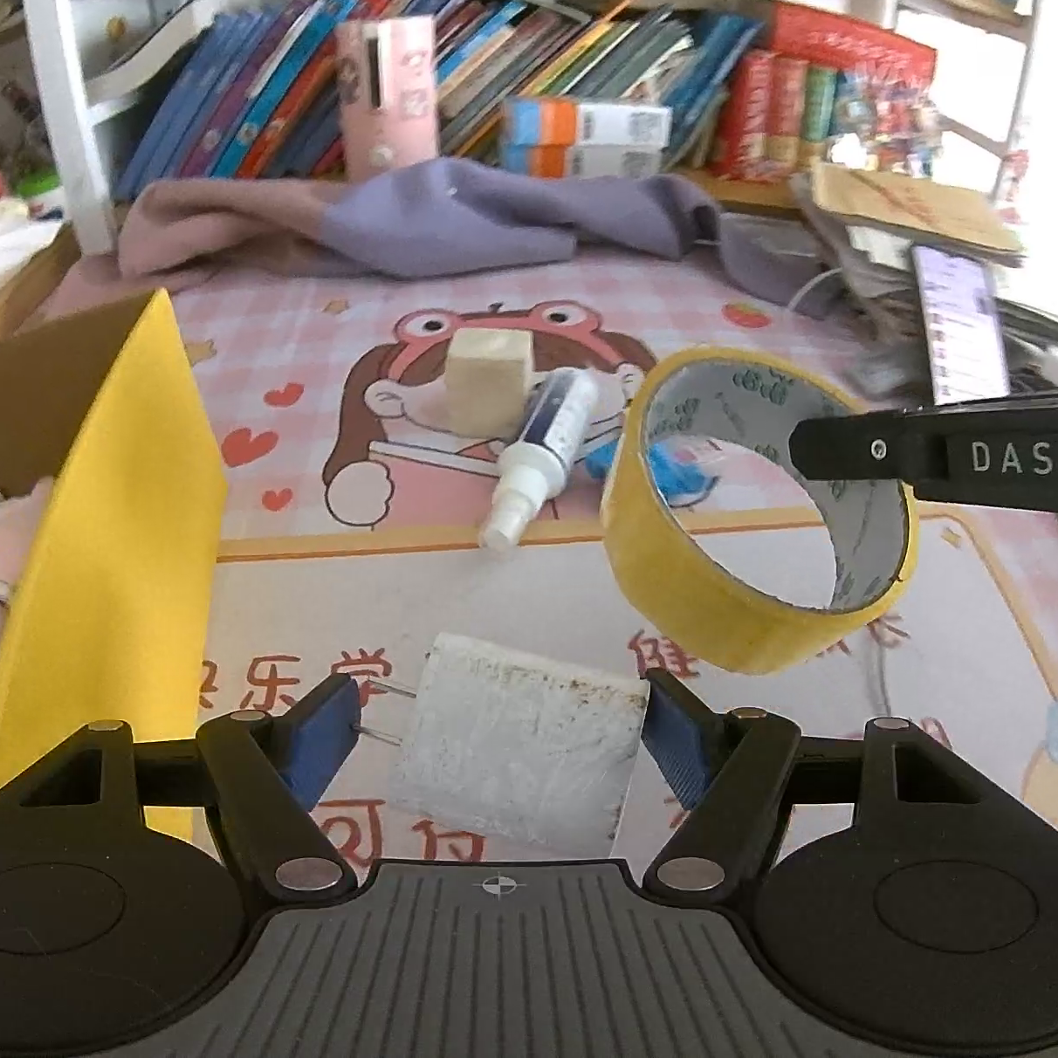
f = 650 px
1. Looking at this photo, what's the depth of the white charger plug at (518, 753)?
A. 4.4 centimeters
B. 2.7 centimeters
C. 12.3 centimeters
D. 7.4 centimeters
C.
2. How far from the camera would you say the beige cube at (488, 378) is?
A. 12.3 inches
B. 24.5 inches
A.
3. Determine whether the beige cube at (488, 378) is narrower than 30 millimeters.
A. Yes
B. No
B.
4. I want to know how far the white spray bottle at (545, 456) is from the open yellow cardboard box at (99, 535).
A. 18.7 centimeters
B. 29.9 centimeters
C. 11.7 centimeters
A.
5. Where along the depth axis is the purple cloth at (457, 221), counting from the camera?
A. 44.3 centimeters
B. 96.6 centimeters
A.
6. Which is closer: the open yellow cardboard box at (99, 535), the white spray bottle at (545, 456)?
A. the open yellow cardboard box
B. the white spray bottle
A.
